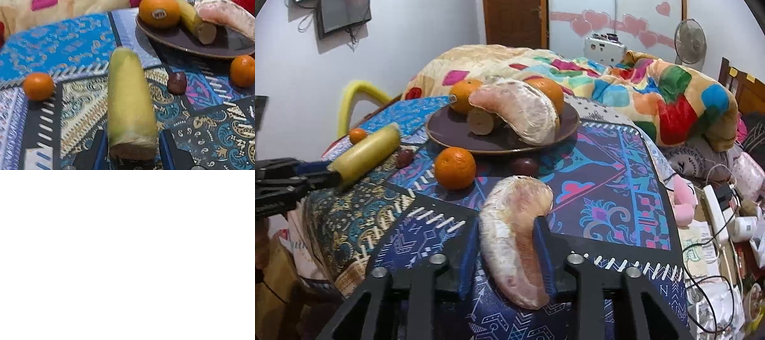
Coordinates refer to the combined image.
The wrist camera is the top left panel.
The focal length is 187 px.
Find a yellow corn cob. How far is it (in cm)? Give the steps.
Pixel: (130, 101)
Edge pixels: (107, 104), (153, 103)
Size in the image = sqrt((153 - 107)^2 + (104 - 103)^2) = 46 px
Physical size ≈ 3.4 cm
Distance from the camera = focal length * physical size / size in the image = 187 * 3.4 / 46 = 13.8 cm
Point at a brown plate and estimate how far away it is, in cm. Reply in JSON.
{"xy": [194, 45], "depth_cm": 24.4}
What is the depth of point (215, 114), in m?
0.17
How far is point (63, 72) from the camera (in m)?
0.21
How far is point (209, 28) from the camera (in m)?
0.23
